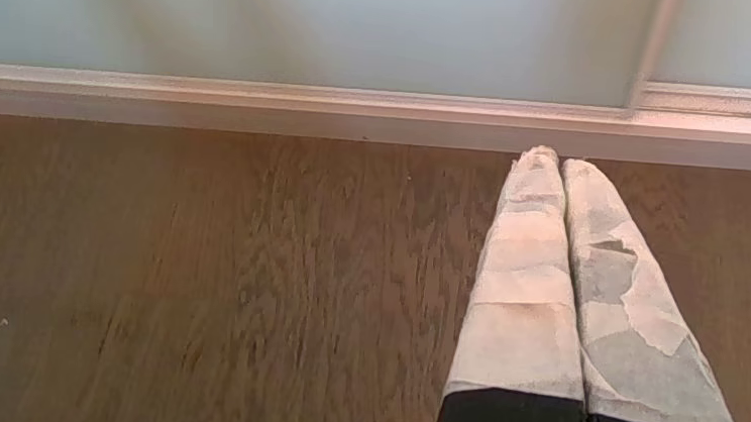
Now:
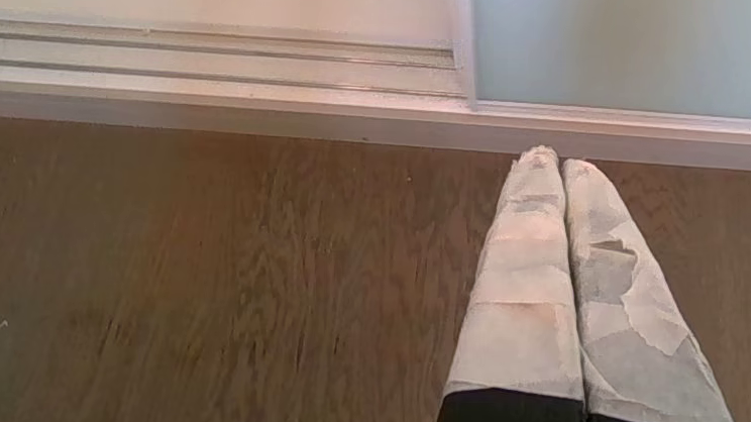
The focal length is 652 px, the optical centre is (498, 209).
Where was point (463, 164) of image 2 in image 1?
[463, 162]
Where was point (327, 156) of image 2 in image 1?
[327, 155]
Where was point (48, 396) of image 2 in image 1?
[48, 394]
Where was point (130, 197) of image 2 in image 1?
[130, 195]
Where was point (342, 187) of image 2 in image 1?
[342, 185]
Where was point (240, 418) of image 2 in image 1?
[240, 417]
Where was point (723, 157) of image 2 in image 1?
[724, 157]
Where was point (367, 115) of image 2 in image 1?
[367, 113]
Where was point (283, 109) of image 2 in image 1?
[282, 107]
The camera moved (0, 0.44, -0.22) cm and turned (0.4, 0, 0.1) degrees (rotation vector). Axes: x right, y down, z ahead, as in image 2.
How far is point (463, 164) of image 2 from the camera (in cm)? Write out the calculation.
Same point in image 1: (463, 162)
Lens distortion: small
Corrected for the turn = (463, 162) rotated by (-0.4, 0, -0.1) degrees = (463, 167)
Parallax in y = 167 - 164 = 3 px, too small to triangulate
Depth by eye: about 83.6 cm
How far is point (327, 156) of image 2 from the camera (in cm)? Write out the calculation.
Same point in image 1: (327, 155)
Lens distortion: small
Corrected for the turn = (327, 155) rotated by (-0.4, 0, -0.1) degrees = (327, 160)
Parallax in y = 160 - 156 = 4 px, too small to triangulate
Depth by eye: about 83.6 cm
